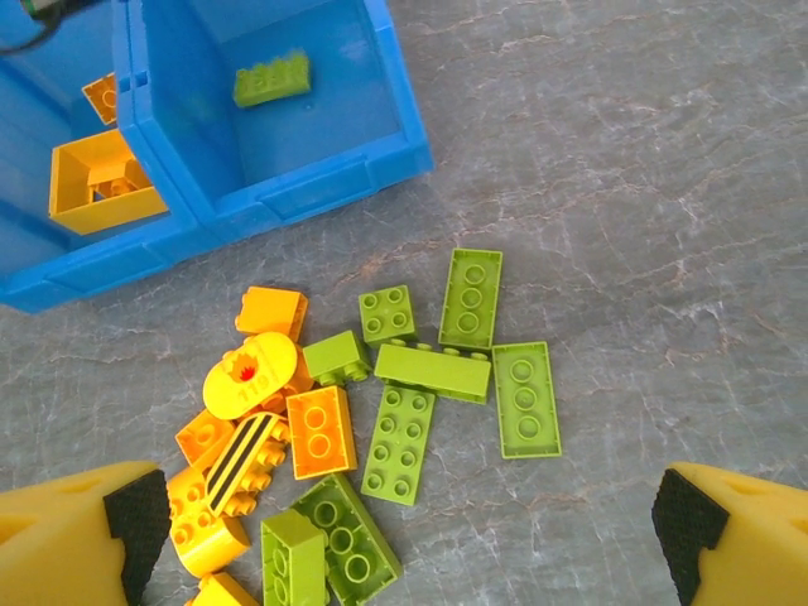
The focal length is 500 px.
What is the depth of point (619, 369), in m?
0.287
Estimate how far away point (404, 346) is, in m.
0.289
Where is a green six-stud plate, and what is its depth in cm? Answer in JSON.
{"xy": [527, 398], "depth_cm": 28.2}
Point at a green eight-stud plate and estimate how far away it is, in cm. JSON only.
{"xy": [398, 442], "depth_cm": 28.6}
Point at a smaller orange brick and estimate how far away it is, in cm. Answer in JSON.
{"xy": [104, 95], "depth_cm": 40.4}
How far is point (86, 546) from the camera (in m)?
0.072
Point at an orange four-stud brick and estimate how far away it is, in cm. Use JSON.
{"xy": [320, 432], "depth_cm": 28.8}
